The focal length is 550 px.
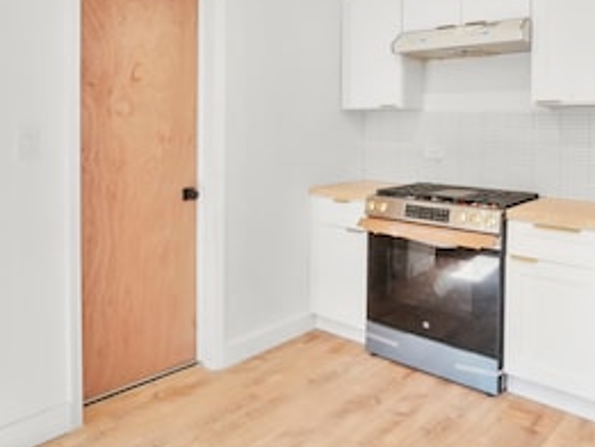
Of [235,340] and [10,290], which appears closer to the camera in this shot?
[10,290]

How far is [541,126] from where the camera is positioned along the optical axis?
3.21m

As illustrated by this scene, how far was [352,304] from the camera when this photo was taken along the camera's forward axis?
3.54 m

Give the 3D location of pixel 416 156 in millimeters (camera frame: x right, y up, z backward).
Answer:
(818, 494, -3769)

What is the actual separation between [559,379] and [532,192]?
105 centimetres

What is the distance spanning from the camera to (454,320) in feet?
9.86

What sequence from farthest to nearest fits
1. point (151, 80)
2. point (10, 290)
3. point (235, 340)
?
point (235, 340), point (151, 80), point (10, 290)

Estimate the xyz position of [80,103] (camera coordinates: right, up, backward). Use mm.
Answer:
(-1005, 574, -2510)

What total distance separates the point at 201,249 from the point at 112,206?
607mm

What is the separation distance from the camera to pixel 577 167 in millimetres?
3126

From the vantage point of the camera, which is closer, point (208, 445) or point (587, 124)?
point (208, 445)

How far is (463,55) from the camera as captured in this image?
11.2 feet

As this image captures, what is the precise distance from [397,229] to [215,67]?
1.34m

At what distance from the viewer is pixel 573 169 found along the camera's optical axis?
10.3 feet

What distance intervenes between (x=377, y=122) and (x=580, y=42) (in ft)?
4.97

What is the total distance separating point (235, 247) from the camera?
10.6 ft

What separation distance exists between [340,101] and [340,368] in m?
1.70

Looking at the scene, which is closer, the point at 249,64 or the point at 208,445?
the point at 208,445

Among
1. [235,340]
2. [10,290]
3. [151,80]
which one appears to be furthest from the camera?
[235,340]

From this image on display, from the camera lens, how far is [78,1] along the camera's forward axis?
7.56 feet

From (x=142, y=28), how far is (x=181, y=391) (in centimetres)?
186

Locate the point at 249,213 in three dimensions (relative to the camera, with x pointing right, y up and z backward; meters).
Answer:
(-0.28, 0.09, -3.27)

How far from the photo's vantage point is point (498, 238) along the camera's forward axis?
9.04 ft
